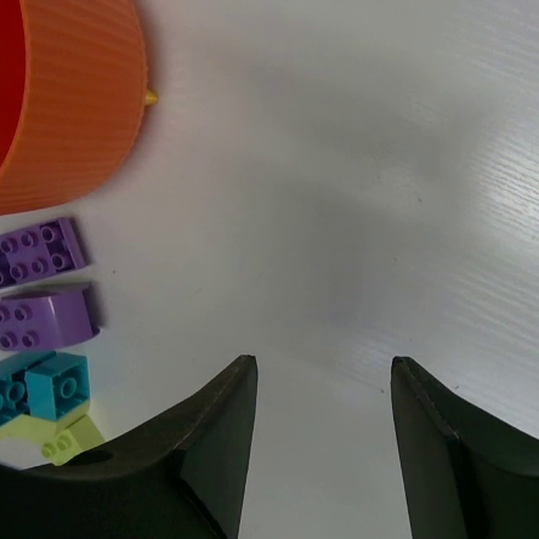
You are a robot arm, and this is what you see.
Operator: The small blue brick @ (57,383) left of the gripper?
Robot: Yes
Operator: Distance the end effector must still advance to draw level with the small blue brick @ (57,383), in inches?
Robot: About 3 inches along the axis.
